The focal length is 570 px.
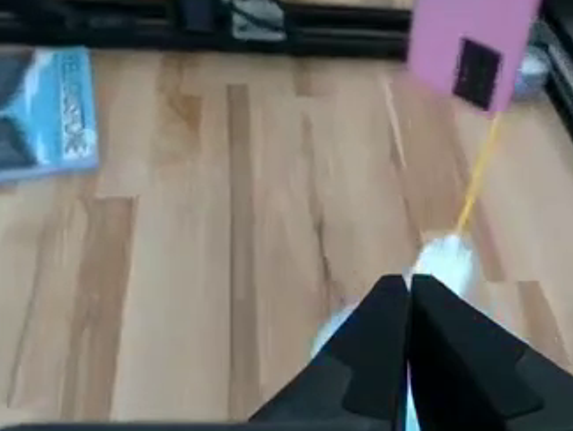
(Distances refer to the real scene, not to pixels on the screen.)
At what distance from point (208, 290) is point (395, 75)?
0.31 m

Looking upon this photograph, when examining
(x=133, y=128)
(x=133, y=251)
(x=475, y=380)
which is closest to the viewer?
(x=475, y=380)

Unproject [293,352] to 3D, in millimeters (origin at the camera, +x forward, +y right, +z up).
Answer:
(382, 6, -90)

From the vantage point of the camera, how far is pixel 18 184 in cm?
45.7

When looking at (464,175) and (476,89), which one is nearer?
(476,89)

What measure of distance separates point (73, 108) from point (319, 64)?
0.778ft

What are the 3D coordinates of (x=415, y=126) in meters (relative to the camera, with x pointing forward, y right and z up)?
(0.532, 0.123, 0.084)

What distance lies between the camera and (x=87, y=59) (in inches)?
21.44

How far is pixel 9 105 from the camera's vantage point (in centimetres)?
49.9

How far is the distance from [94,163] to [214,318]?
0.17 m

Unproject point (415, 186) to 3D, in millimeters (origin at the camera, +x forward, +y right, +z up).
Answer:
(483, 111, 25)

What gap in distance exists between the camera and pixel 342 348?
7.3 cm

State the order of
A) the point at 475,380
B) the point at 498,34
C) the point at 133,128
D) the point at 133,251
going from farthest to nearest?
the point at 133,128 → the point at 133,251 → the point at 498,34 → the point at 475,380

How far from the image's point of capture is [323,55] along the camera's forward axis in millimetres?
589

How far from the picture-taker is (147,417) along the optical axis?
35.0 cm

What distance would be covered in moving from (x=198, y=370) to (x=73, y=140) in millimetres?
221

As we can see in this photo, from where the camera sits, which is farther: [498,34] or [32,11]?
[32,11]

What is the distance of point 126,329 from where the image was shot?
0.39 meters

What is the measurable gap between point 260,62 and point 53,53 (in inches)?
7.39

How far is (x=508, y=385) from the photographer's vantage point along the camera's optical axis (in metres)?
0.06

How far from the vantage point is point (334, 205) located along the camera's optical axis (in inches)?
18.29

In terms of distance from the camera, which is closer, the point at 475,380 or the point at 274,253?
the point at 475,380

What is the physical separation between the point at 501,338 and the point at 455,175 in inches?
17.33
